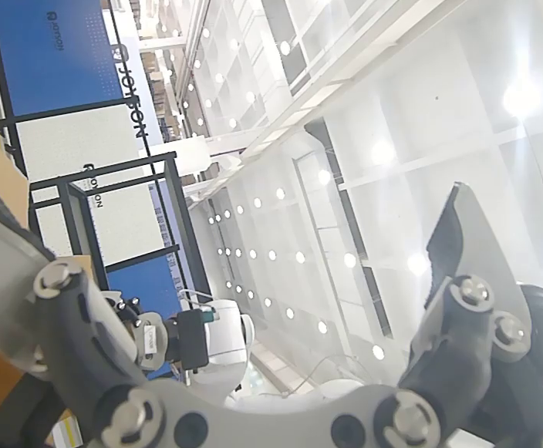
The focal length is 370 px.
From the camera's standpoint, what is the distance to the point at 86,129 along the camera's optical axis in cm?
316.0

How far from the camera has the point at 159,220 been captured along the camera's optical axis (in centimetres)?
331.4

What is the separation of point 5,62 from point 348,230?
4310 millimetres

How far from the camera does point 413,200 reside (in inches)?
173.40

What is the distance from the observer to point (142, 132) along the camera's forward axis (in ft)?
10.968

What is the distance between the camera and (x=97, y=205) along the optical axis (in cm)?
316.2

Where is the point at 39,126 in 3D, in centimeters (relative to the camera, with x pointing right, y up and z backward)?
(-199.7, 83.0, -304.8)

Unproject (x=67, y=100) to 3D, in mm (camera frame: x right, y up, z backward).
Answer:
(-1786, 1065, -3077)

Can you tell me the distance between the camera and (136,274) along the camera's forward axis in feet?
10.448

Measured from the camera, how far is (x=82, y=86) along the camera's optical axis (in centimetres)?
310.9

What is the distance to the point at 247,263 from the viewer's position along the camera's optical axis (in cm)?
671.0

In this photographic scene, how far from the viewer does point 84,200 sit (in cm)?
138.2

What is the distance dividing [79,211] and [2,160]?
2.870 feet

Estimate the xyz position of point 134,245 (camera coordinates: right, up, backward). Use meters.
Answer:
(-1.174, -0.184, -3.214)
